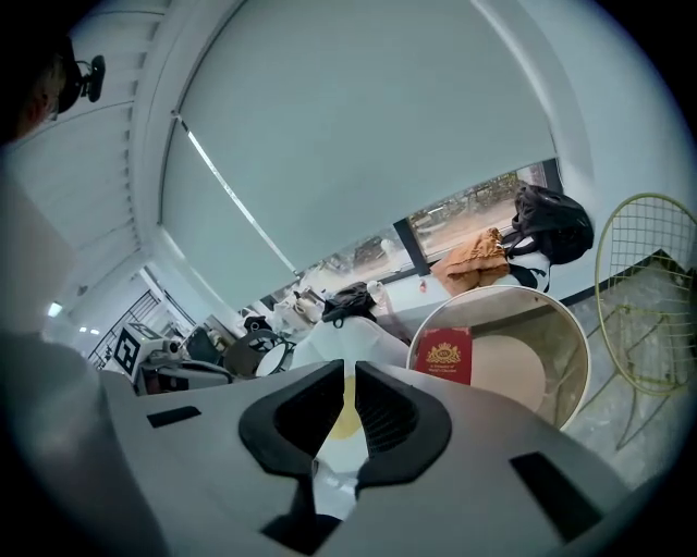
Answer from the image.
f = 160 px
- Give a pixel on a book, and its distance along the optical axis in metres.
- [444, 356], 0.45 m
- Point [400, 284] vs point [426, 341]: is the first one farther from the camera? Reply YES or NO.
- YES
